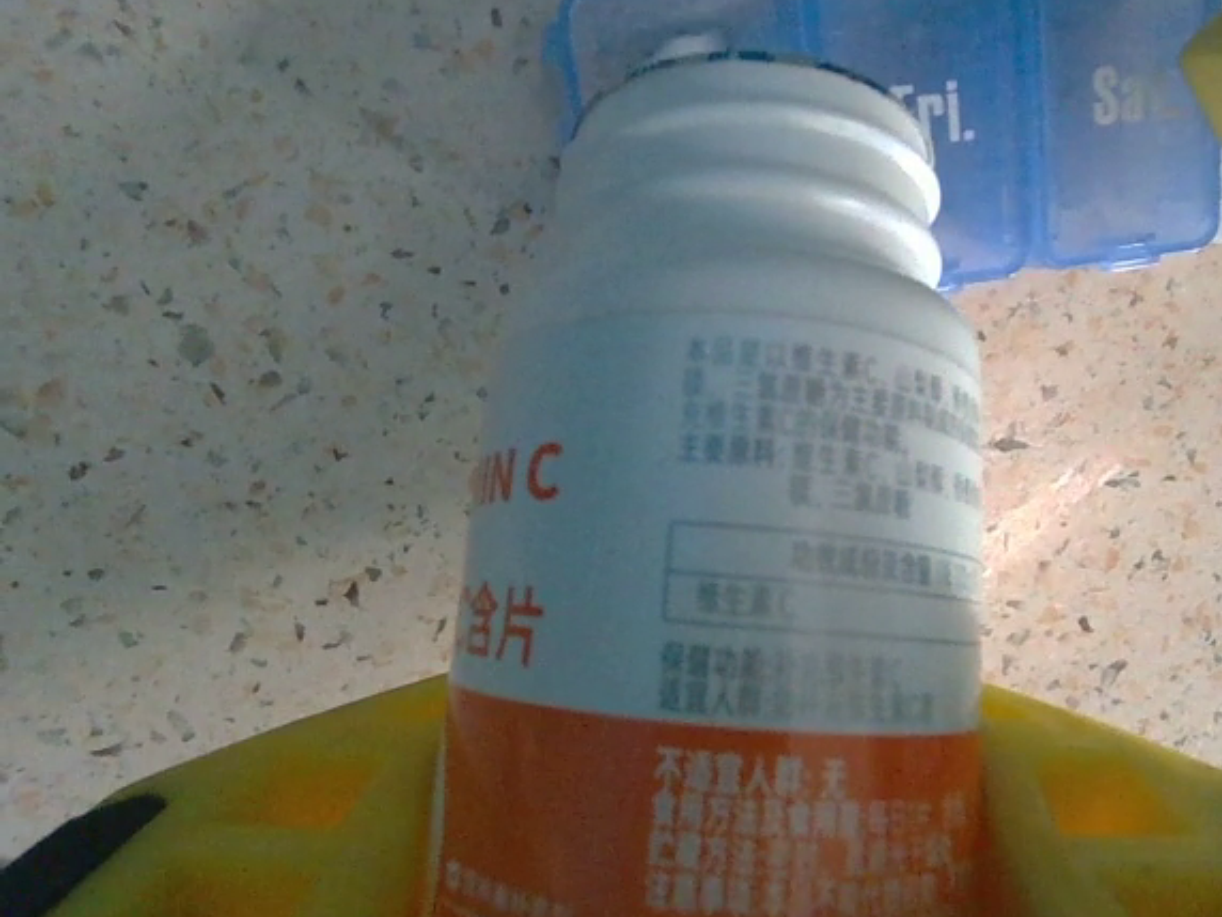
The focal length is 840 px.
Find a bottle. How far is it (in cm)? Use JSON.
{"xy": [714, 710], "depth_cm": 5.3}
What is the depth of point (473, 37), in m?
0.108
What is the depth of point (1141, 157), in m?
0.105
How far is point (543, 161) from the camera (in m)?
0.113
